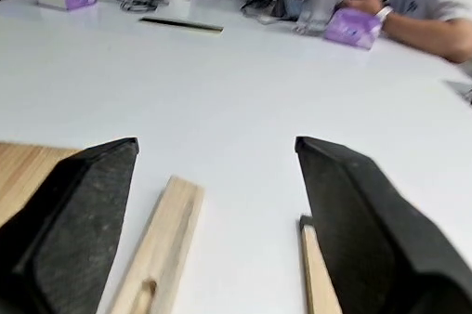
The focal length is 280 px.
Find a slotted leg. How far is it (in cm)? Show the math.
Location: (156, 261)
Opposite edges: (134, 253), (181, 275)
Span in the image = √((181 - 134)² + (275 - 253)²) = 52 px
Real span ≈ 3.5 cm
Depth = focal length · real span / span in the image = 280 · 3.5 / 52 = 18.8 cm
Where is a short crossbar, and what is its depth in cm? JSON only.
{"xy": [319, 281], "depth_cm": 19.3}
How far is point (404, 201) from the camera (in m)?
0.060
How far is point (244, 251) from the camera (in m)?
0.216
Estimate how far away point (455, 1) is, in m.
0.702
